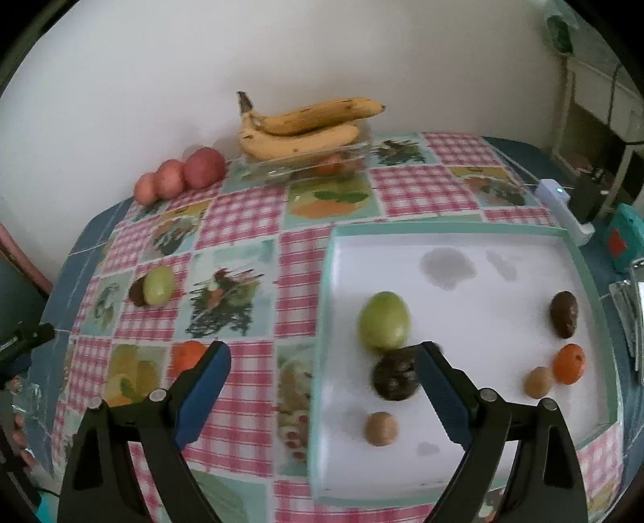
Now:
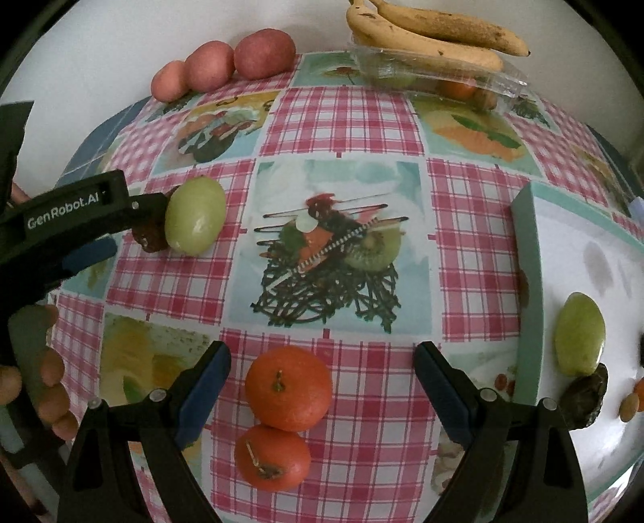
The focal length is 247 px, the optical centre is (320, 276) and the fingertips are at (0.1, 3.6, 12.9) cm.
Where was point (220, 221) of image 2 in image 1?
[171, 289]
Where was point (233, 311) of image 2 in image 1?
[177, 334]
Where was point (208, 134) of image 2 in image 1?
[169, 236]
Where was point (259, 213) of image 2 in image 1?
[192, 283]
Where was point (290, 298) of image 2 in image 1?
[202, 324]
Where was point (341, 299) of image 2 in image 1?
[224, 321]
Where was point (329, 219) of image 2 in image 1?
[223, 282]
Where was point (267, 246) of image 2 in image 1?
[194, 300]
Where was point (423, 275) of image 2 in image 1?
[267, 304]
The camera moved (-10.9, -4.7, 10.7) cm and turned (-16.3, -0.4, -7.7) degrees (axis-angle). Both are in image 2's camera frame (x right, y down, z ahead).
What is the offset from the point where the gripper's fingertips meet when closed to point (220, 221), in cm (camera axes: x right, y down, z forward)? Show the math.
In image 1: (171, 289)
Lens distortion: too large to triangulate
Estimated depth ≈ 14.3 cm
Right of the camera ≈ -6.2 cm
Down from the camera ≈ -3.4 cm
From the fingertips = (right, down, depth) - fingertips = (-6.2, -3.4, 14.3) - (0.1, 3.6, 12.9) = (-6.3, -7.0, 1.4) cm
Between the fingers? no
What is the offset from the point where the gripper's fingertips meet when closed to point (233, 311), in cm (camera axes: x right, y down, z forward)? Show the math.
In image 1: (177, 334)
Lens distortion: too large to triangulate
Estimated depth ≈ 13.8 cm
Right of the camera ≈ -5.1 cm
Down from the camera ≈ 2.1 cm
From the fingertips = (right, down, depth) - fingertips = (-5.1, 2.1, 13.8) - (0.1, 3.6, 12.9) = (-5.2, -1.5, 0.9) cm
Between the fingers? no
